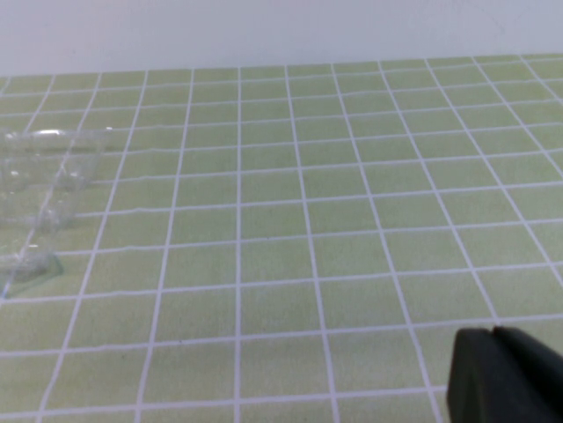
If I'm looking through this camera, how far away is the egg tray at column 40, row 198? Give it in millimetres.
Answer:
~402 millimetres
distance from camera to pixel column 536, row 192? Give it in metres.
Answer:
~0.401 metres
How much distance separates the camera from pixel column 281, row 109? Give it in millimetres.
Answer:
~495 millimetres
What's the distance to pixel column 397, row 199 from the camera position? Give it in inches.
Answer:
~15.6 inches
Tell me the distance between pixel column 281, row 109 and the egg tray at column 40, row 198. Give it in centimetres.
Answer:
~22.1 centimetres
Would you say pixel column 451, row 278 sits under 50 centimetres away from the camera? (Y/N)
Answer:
Y
